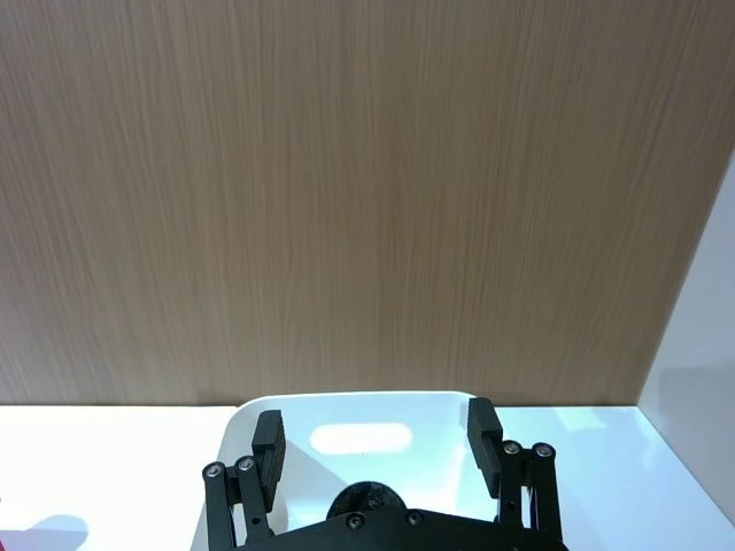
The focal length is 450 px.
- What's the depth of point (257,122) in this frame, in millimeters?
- About 356 millimeters from the camera.
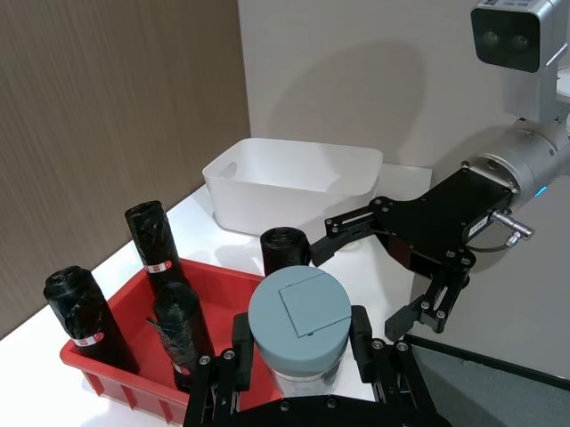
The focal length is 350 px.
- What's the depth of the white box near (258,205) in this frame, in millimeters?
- About 590 millimeters from the camera.
